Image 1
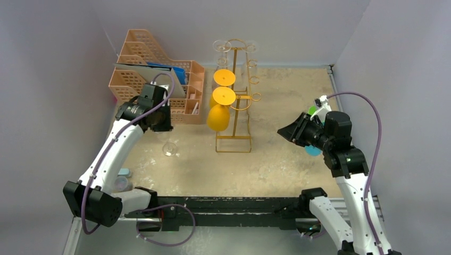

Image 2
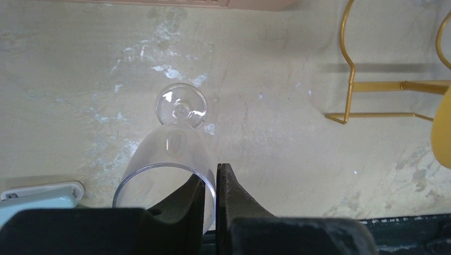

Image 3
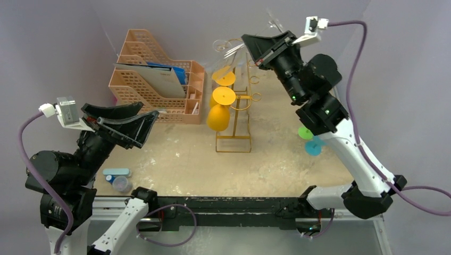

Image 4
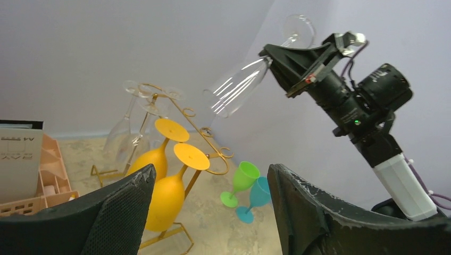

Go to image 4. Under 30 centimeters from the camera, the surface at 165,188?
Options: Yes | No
No
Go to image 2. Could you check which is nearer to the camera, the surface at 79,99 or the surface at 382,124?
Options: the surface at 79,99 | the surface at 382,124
the surface at 79,99
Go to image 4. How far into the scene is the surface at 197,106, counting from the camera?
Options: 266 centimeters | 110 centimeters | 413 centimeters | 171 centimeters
110 centimeters
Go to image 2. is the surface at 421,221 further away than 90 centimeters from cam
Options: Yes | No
No
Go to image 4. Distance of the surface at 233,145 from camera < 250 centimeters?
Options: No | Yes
Yes
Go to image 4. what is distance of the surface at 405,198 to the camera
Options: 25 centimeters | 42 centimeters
42 centimeters
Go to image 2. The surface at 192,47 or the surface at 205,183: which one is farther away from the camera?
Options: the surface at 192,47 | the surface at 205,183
the surface at 192,47
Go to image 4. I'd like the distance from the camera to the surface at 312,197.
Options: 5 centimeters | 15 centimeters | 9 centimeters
9 centimeters
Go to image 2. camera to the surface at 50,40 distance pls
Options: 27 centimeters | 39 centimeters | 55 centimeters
27 centimeters
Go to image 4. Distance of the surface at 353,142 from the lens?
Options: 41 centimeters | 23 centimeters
41 centimeters
